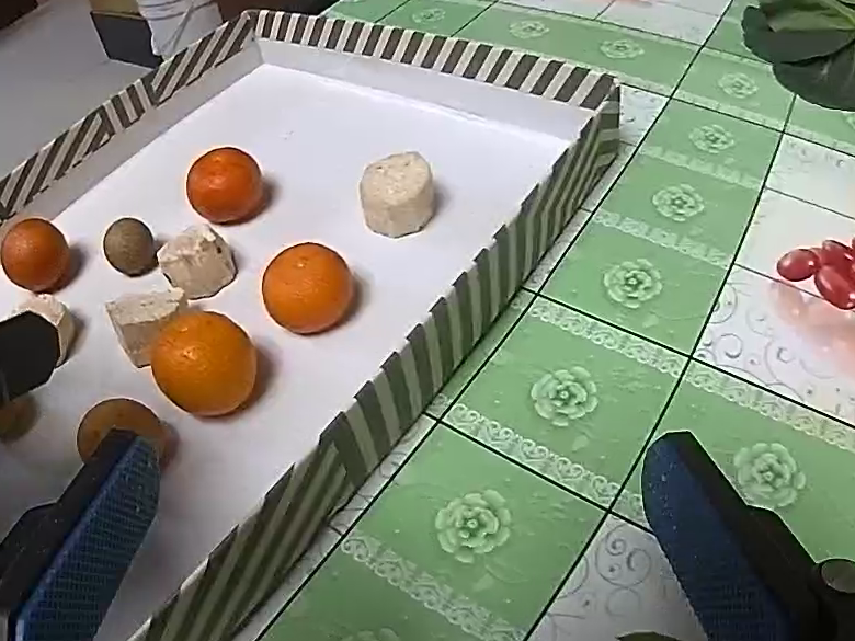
**Question:** Is the x-value of the tan crumbly block seen at [138, 317] larger than that of the orange seen at [309, 286] in the image?
**Answer:** No.

**Question:** Which way could the tan crumbly block seen at [138, 317] slide in the image and risk hitting the orange seen at [309, 286], right or left?
**Answer:** Right.

